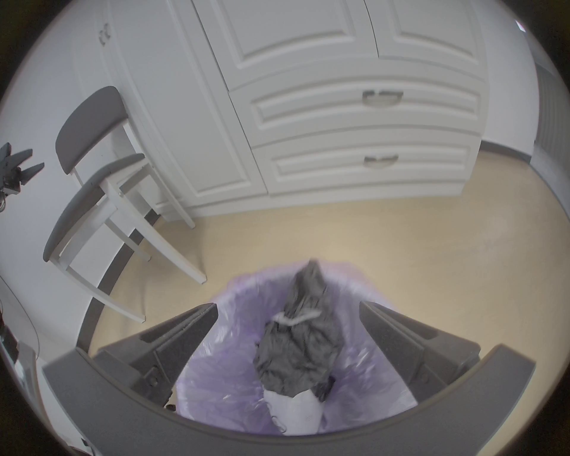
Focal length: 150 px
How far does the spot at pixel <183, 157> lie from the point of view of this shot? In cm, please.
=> 50.1cm
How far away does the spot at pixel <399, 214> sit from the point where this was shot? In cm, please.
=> 44.8cm
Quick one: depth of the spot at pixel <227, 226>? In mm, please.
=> 655mm
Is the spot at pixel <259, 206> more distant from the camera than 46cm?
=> Yes
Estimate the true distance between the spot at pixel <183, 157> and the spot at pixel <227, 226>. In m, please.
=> 0.340m
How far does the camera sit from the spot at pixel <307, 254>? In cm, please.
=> 45.4cm
